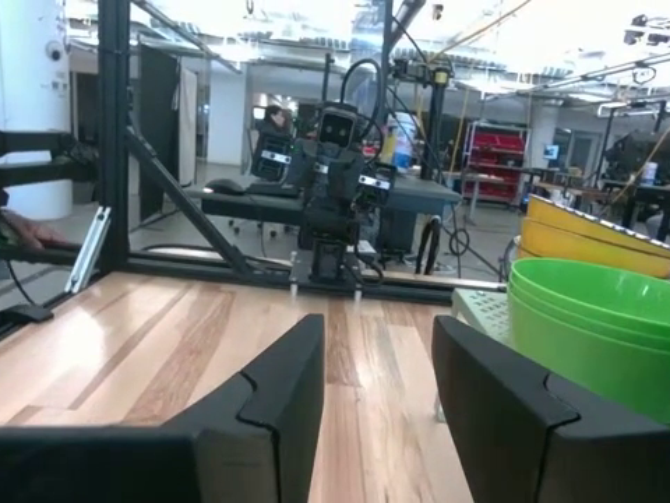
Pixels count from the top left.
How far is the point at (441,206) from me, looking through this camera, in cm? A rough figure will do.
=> 131 cm
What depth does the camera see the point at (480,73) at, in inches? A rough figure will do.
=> 182 in
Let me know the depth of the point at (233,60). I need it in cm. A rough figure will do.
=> 454 cm
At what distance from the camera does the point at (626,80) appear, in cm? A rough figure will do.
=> 457 cm
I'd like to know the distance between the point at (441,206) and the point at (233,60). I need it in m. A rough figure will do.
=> 3.91 m
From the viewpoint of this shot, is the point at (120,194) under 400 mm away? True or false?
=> false
